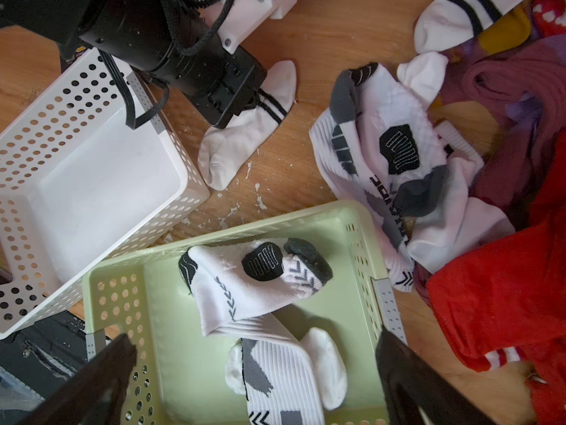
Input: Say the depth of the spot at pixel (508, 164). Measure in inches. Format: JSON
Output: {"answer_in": 10.4}
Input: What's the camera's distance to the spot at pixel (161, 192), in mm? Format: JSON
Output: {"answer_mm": 333}
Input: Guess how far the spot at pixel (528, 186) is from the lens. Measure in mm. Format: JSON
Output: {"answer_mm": 269}
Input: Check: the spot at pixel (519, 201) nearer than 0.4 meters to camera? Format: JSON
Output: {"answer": true}
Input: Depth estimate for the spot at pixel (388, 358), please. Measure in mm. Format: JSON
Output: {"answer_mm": 95}
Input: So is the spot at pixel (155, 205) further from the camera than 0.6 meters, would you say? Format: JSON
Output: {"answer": false}
